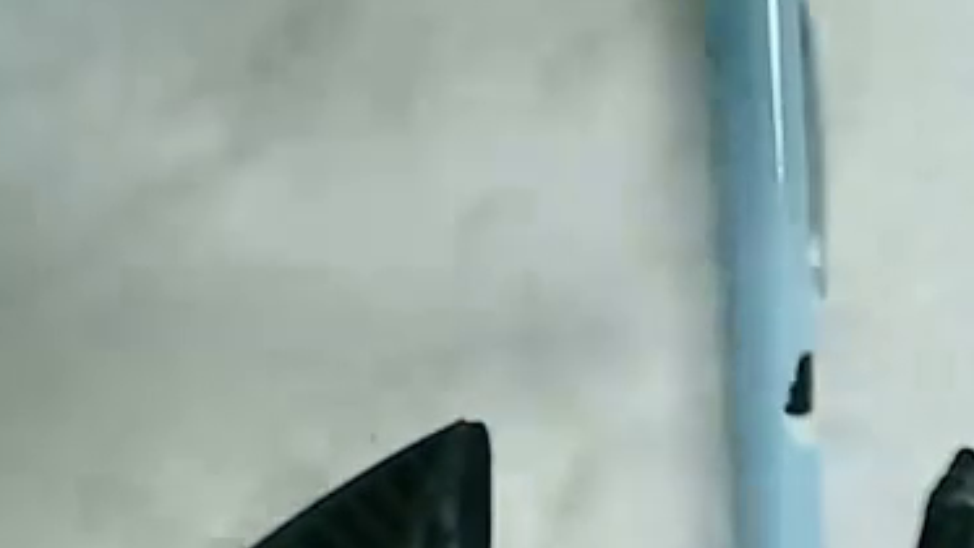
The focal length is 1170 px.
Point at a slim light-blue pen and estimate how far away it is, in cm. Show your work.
Location: (774, 337)
Opposite edges: (723, 332), (817, 327)
Size in the image = √((817 - 723)² + (332 - 327)²) = 94 px
Actual size ≈ 1.3 cm
Depth = focal length · actual size / size in the image = 1170 · 1.3 / 94 = 16.2 cm
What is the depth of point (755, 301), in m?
0.157
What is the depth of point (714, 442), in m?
0.167
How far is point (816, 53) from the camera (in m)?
0.151
